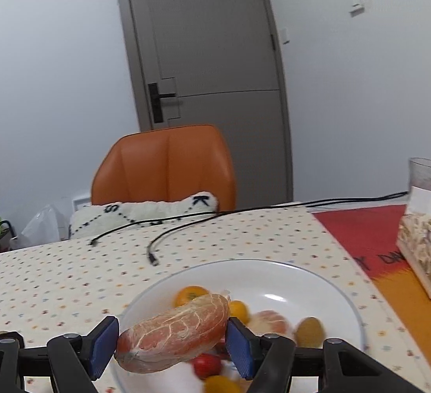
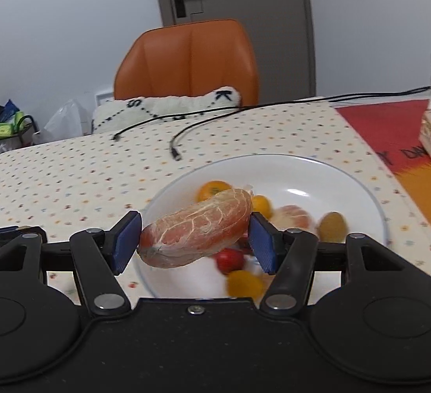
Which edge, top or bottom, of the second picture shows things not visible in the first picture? bottom
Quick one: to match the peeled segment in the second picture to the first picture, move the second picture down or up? down
